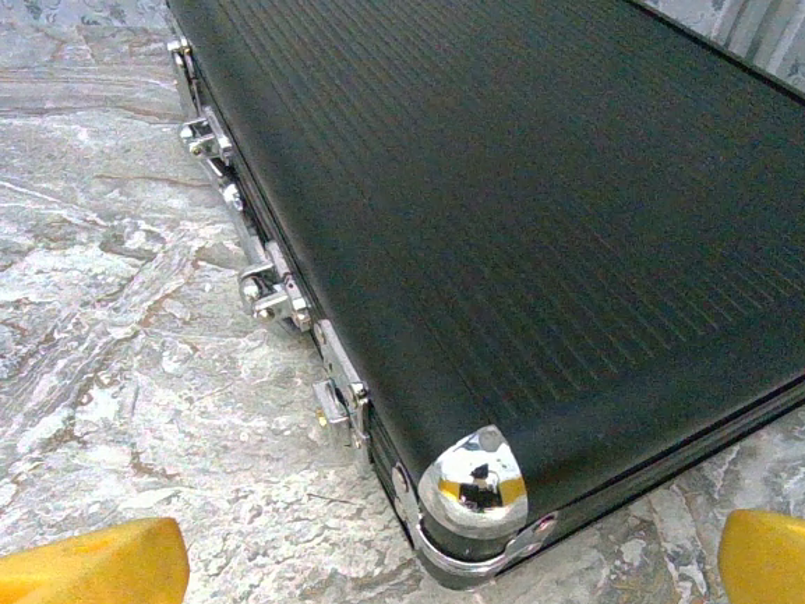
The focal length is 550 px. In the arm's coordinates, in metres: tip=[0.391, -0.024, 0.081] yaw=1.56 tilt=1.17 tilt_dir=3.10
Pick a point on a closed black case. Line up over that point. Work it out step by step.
Closed black case: pixel (558, 208)
Spot straight below the gripper: (448, 584)
Gap right in the image ≈ 0.030 m
Gap up in the image ≈ 0.089 m
Image right, in the arm's axes = (cos(yaw), sin(yaw)) = (cos(1.56), sin(1.56)) = (0.011, 1.000)
Image up, in the arm's axes = (-sin(yaw), cos(yaw)) = (-1.000, 0.011)
Move = gap right * image right + gap up * image up = 0.030 * (0.011, 1.000) + 0.089 * (-1.000, 0.011) = (-0.089, 0.031) m
New position = tip + move = (0.391, -0.024) + (-0.089, 0.031) = (0.302, 0.007) m
Distance to move = sqrt((-0.089)^2 + 0.031^2) = 0.094 m
Already lined up (within 0.02 m)? 0.094 >= 0.02, so no
